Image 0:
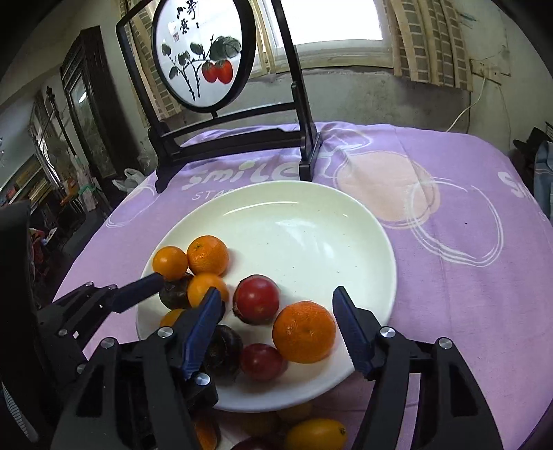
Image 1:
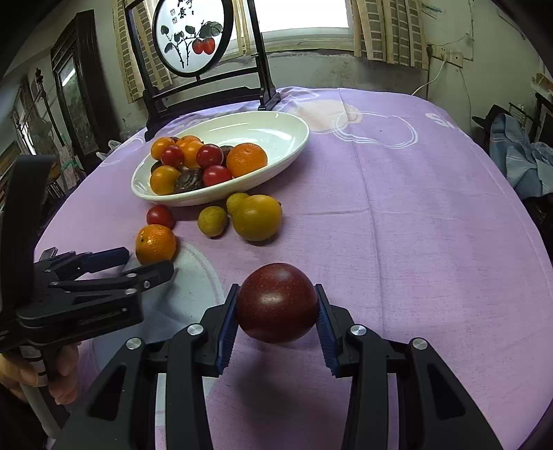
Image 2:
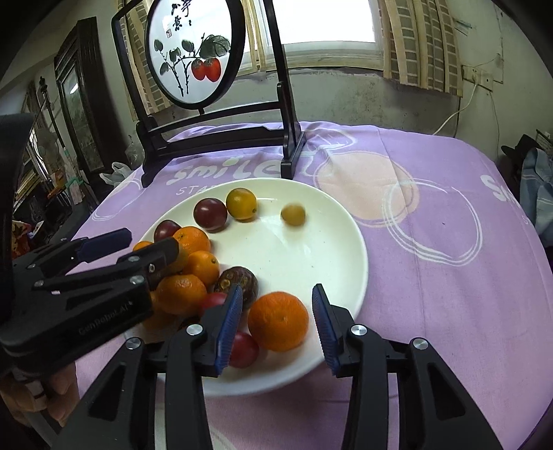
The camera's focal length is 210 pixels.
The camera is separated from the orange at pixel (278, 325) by 133 millimetres.
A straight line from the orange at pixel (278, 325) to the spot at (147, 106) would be 1123 millimetres long.
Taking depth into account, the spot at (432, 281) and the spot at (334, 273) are 101 millimetres apart.
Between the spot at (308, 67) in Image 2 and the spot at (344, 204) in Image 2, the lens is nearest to the spot at (344, 204) in Image 2.
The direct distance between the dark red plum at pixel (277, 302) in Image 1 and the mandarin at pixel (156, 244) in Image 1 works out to 127 millimetres.
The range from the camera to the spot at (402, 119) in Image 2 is 726 millimetres.
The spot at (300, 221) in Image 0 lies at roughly 243 millimetres from the camera.
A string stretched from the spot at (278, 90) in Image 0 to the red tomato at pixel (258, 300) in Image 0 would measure 955 millimetres.
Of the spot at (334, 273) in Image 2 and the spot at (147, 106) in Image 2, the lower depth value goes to the spot at (334, 273) in Image 2.
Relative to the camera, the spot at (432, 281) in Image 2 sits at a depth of 162 millimetres.
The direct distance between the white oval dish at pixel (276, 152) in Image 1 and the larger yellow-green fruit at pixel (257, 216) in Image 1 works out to 143 millimetres.
